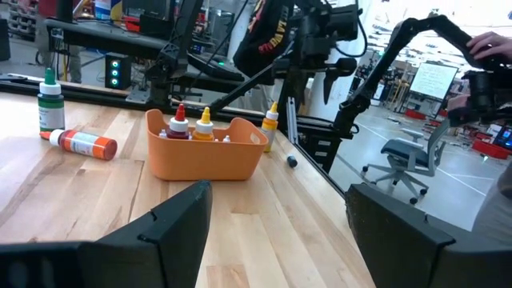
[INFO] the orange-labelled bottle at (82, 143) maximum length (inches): 5.5
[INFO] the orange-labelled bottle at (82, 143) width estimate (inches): 1.4
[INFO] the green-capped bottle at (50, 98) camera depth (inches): 17.4
